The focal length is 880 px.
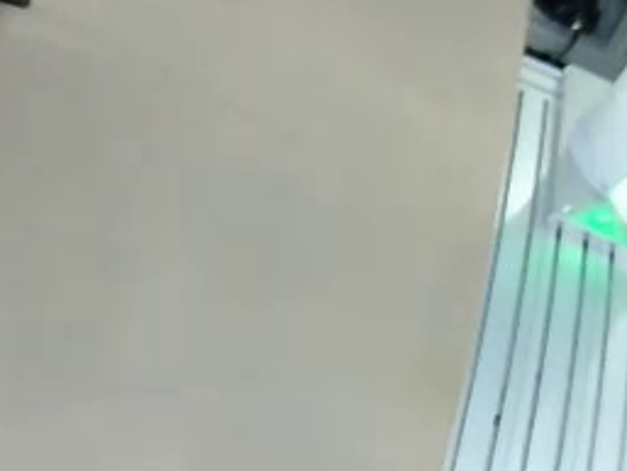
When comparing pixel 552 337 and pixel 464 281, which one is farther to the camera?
pixel 552 337

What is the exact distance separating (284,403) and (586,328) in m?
0.40

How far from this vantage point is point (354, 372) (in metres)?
0.55

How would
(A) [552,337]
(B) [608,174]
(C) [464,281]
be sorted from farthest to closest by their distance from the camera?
(B) [608,174] → (A) [552,337] → (C) [464,281]

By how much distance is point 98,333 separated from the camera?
51.7 cm

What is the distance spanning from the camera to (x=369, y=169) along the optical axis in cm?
64.8

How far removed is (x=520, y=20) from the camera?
0.82m

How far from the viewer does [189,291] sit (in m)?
0.55

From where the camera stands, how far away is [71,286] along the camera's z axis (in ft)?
1.74

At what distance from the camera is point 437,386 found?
1.818ft

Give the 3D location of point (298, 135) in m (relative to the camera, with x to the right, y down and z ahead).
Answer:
(-0.009, -0.074, 0.650)

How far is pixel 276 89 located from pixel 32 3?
8.21 inches

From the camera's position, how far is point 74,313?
0.52 m

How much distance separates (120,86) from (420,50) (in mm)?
260

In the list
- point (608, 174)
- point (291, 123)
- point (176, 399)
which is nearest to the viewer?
point (176, 399)

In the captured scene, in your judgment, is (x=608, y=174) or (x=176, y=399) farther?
(x=608, y=174)

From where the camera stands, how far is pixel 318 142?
65.1 centimetres

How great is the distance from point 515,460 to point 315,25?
1.287 ft

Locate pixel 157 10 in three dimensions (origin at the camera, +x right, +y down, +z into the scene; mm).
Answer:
(-121, -185, 699)

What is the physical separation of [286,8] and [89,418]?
0.41m

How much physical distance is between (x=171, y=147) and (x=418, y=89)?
218 mm

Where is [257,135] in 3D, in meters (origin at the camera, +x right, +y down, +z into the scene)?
(-0.039, -0.073, 0.641)

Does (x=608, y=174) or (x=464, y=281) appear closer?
(x=464, y=281)
